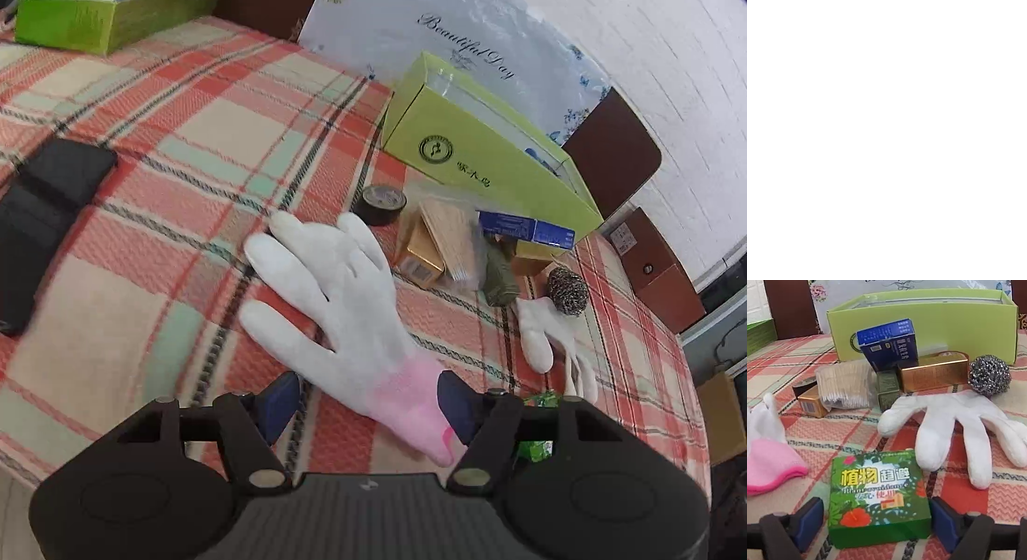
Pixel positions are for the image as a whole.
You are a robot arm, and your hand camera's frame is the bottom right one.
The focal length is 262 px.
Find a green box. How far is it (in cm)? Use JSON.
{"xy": [876, 498], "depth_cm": 13.5}
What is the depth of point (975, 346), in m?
0.323
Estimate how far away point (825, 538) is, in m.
0.154
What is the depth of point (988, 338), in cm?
30.9
